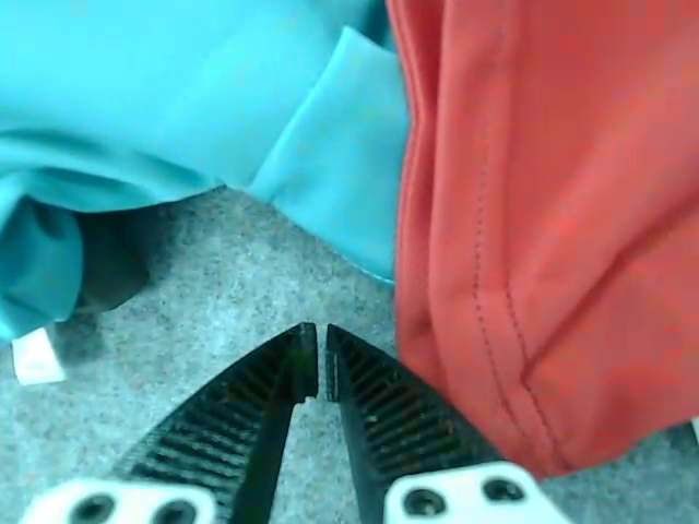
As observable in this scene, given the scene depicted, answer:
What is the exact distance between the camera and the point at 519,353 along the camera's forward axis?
11.0 cm

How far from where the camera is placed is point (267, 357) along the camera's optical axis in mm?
111

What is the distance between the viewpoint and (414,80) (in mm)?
100

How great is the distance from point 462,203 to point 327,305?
0.148 feet

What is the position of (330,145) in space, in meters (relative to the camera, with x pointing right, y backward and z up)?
(-0.002, -0.101, 0.023)

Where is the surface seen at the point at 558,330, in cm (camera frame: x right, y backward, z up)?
(4.9, -11.1, -1.6)

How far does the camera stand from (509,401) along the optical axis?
4.42 inches

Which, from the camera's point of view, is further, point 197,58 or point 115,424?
point 115,424

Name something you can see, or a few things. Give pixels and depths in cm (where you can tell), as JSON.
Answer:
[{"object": "small white tag", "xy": [35, 358], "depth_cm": 12.9}, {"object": "teal shirt", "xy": [165, 98]}, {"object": "red shirt", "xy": [546, 218], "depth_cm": 10.7}]

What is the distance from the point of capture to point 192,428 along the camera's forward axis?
8.9cm

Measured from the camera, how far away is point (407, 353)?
11.8 centimetres

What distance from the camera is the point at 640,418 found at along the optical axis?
11.0cm

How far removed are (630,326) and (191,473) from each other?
0.094 metres

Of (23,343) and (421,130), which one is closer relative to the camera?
(421,130)

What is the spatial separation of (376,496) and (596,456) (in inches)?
2.55

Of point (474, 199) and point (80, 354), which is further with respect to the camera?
point (80, 354)

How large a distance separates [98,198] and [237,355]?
0.174 feet

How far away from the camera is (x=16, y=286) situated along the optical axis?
9.9 cm
